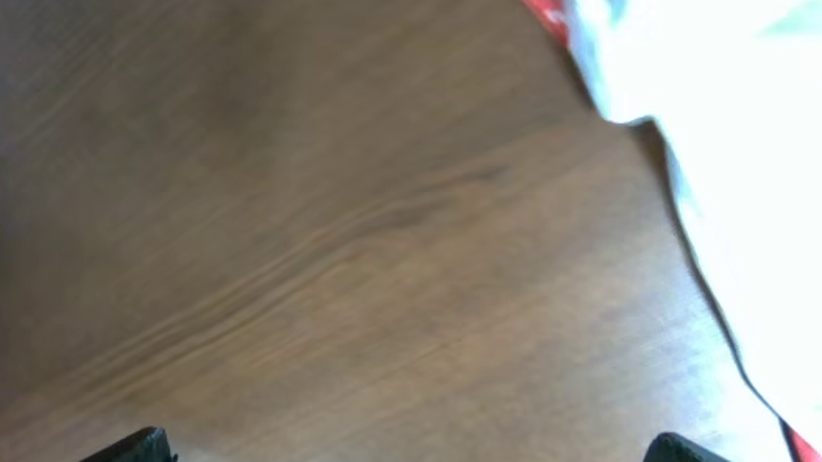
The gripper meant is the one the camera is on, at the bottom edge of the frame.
Current distance from fingertips to the white fabric seen at (x=766, y=72) (millimetres)? Number only.
254
